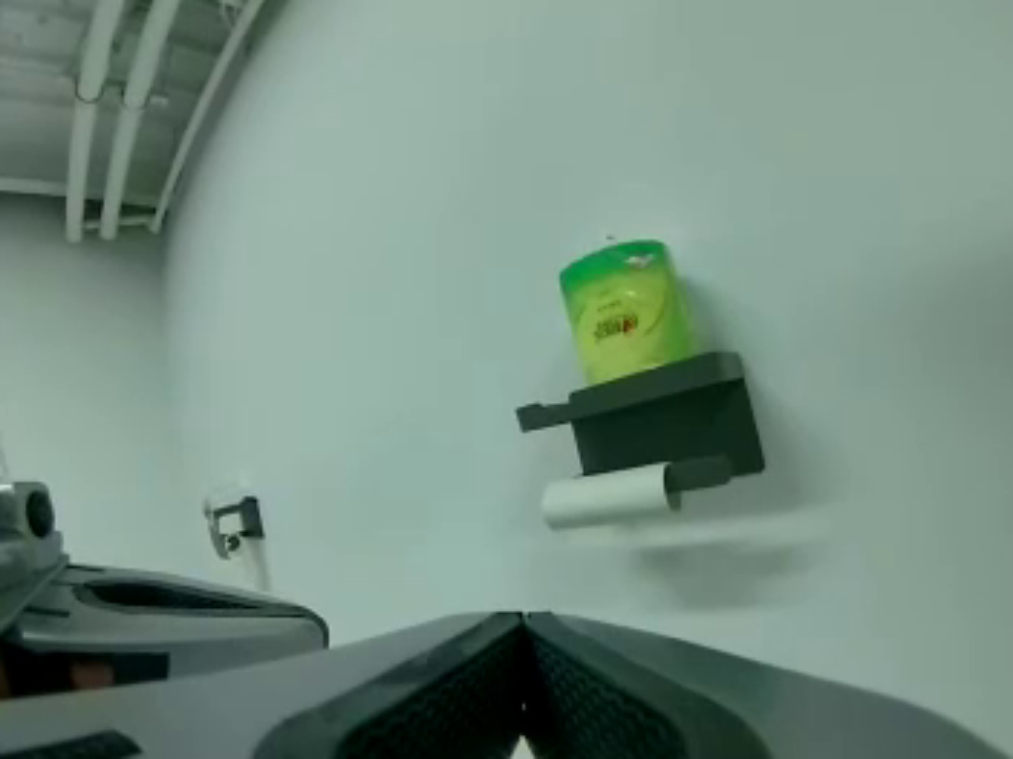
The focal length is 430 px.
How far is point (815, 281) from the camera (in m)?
0.288
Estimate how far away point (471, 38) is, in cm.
49.3
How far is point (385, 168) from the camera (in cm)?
60.5
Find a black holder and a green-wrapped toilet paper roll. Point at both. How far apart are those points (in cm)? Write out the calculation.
Black holder: at (682, 414), depth ≈ 36.0 cm
Green-wrapped toilet paper roll: at (624, 295), depth ≈ 29.7 cm
Difference in the image plane ≈ 10.9 cm
Depth difference = 36.0 - 29.7 = 6.3 cm
Total distance = √(difference in the image plane² + depth difference²) = √(10.9² + 6.3²) = 12.6 cm
